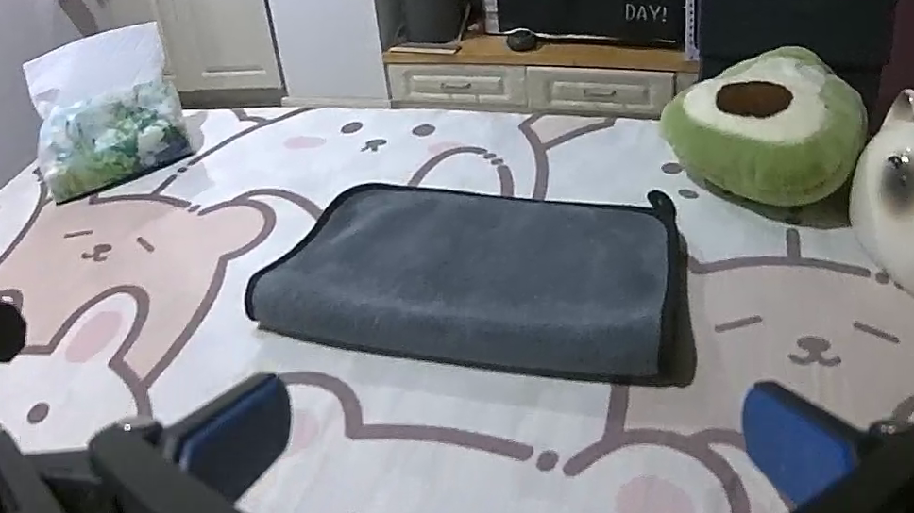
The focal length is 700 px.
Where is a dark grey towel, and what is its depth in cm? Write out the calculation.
Location: (568, 290)
Edge pixels: (256, 276), (679, 287)
Size in the image = √((679 - 256)² + (287 - 276)²) = 423 px
Physical size ≈ 30.2 cm
Depth = focal length × physical size / size in the image = 700 × 30.2 / 423 = 50.0 cm
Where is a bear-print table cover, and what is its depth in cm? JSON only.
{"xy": [412, 465], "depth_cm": 38.6}
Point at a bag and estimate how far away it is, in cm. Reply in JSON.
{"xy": [102, 94], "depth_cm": 67.3}
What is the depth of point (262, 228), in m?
0.60
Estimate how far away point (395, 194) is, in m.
0.61
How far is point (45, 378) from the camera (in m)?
0.45
